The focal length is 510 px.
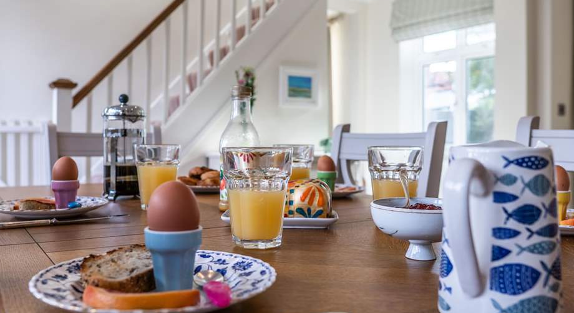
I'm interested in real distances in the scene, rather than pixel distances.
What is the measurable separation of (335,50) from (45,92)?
362cm

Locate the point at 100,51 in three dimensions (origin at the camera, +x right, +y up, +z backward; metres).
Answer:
(-1.70, 0.96, -4.57)

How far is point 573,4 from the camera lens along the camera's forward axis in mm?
4537

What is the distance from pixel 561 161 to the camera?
140cm

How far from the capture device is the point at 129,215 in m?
1.14

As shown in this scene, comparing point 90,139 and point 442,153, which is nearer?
point 442,153

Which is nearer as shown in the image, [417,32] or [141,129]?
[141,129]

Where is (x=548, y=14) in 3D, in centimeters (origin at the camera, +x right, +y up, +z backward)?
(221, 120, -431)

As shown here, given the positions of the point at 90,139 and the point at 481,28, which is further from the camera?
the point at 481,28

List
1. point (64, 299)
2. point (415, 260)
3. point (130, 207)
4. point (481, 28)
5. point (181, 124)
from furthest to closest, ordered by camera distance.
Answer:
point (481, 28)
point (181, 124)
point (130, 207)
point (415, 260)
point (64, 299)

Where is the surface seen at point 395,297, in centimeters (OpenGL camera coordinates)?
(11, -15, -55)

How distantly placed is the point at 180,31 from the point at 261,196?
443 centimetres

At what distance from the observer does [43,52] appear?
427 cm

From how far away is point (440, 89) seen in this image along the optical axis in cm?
583

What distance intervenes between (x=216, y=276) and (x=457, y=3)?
5.32 metres

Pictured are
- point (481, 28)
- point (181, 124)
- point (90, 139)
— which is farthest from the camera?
point (481, 28)

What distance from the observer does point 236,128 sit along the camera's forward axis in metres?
1.21

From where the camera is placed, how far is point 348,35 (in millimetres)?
6357

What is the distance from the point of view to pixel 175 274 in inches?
20.1

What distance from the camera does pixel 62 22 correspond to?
436 cm

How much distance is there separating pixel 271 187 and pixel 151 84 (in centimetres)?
425

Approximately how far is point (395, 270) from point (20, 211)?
78cm

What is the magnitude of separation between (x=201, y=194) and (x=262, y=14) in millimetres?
3150
